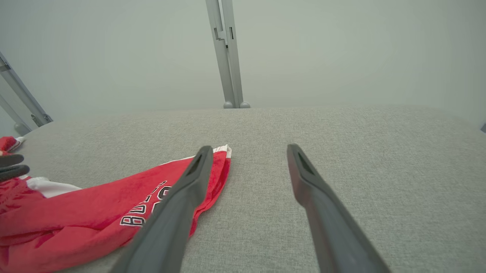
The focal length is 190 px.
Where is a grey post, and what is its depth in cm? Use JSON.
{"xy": [231, 57], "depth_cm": 63.9}
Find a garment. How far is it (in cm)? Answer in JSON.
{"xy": [94, 212], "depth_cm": 20.0}
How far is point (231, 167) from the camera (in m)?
0.27
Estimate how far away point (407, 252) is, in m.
0.17
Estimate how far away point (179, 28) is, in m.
0.61
